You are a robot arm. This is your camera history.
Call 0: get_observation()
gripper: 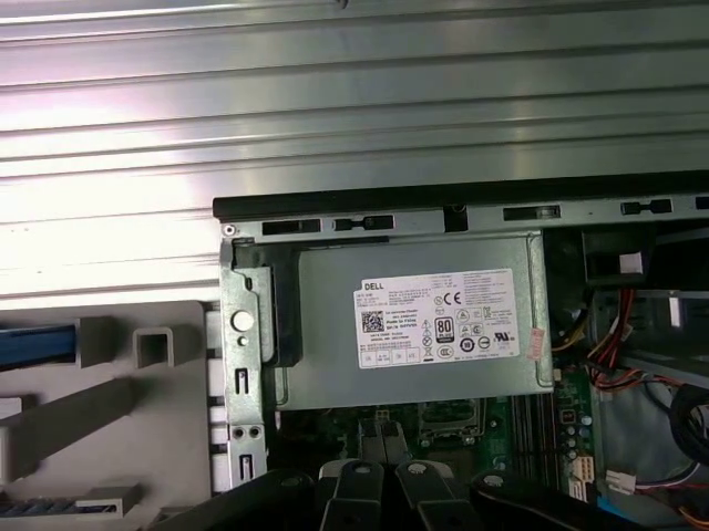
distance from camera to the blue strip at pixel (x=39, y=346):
290mm
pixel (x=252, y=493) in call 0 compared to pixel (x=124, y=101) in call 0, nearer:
pixel (x=252, y=493) in call 0
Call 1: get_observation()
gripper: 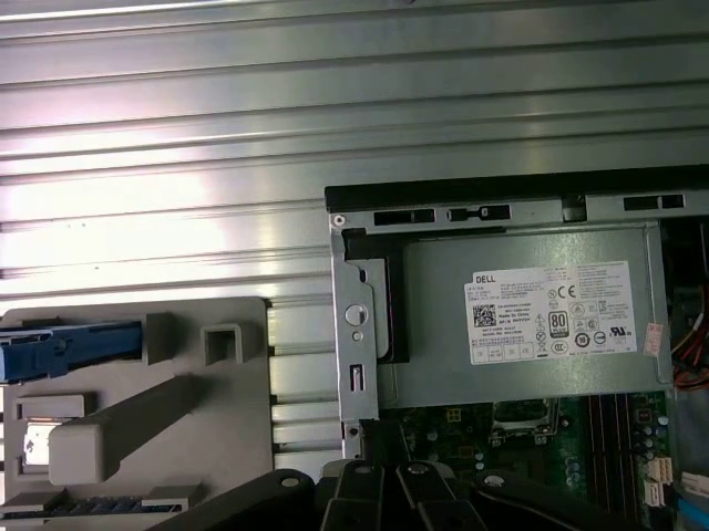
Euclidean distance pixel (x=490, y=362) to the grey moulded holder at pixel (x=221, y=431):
244mm
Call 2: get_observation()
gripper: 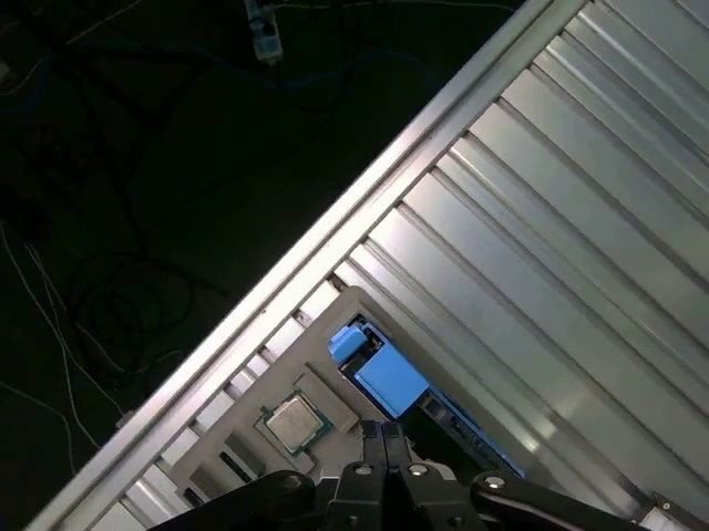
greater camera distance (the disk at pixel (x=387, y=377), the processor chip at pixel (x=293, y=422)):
the processor chip
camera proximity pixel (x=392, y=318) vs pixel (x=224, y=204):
pixel (x=392, y=318)
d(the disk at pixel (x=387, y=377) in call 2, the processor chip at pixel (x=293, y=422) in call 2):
162mm
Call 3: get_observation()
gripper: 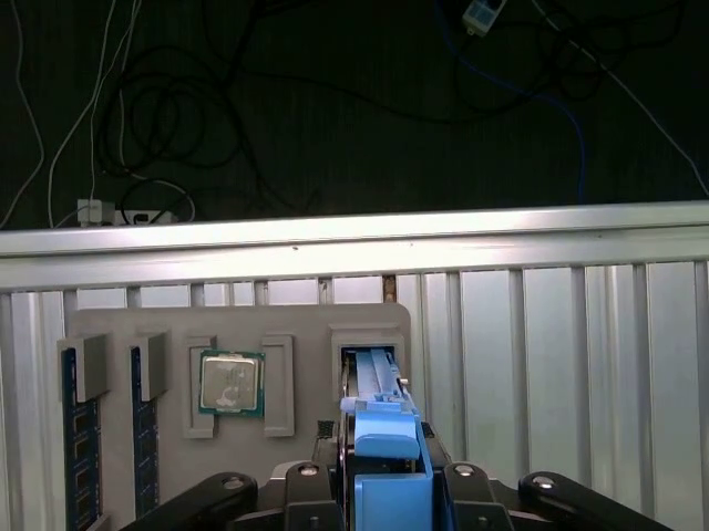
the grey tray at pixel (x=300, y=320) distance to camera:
267mm
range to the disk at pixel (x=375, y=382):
172mm
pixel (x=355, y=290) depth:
274mm
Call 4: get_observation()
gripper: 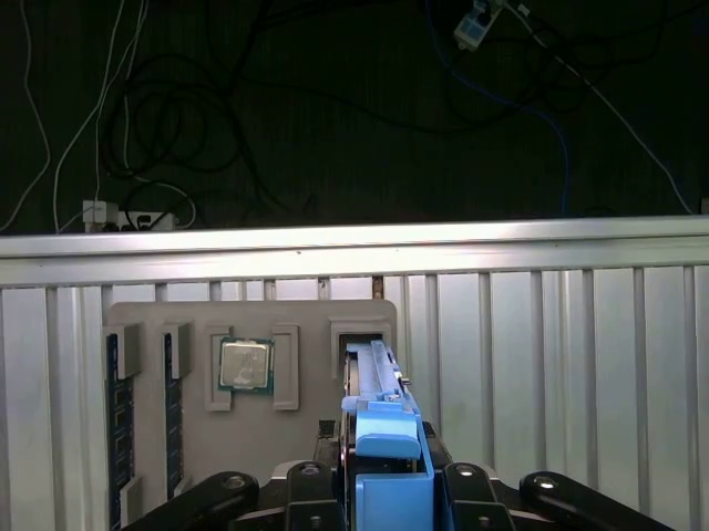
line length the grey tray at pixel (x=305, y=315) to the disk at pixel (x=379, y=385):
154mm
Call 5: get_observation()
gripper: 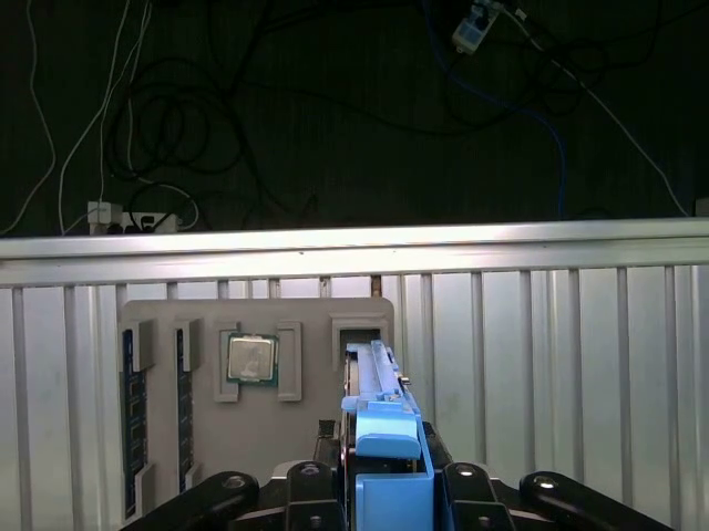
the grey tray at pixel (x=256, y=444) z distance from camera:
333mm
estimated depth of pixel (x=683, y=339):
352mm
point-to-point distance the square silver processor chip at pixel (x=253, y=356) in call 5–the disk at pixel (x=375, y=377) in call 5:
170mm
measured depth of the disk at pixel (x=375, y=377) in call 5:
174mm
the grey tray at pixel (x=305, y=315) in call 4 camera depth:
313mm
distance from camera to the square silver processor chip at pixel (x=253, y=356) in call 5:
322mm
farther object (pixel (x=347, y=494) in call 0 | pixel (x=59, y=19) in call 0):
pixel (x=59, y=19) in call 0
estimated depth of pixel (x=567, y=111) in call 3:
1111mm
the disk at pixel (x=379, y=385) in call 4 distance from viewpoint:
166mm
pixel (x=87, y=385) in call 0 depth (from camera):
359mm
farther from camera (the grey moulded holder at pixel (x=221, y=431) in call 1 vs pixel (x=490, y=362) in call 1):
the grey moulded holder at pixel (x=221, y=431) in call 1
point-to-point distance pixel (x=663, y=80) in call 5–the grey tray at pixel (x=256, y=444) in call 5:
1431mm
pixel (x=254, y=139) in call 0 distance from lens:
375mm
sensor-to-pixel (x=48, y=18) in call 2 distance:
1208mm
